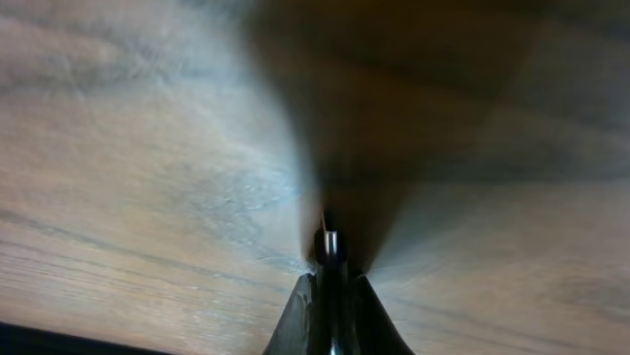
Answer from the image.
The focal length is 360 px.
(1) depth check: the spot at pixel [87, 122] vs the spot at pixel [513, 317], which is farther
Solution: the spot at pixel [513, 317]
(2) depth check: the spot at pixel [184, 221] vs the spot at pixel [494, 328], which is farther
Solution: the spot at pixel [494, 328]
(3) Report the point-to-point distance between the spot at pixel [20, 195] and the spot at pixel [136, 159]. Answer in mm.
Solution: 39 mm
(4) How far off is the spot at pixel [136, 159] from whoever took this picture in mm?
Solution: 68 mm
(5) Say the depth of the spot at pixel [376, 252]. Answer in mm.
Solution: 79 mm
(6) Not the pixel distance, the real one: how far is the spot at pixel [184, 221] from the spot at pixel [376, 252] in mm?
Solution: 43 mm
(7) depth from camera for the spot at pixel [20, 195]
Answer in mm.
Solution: 84 mm
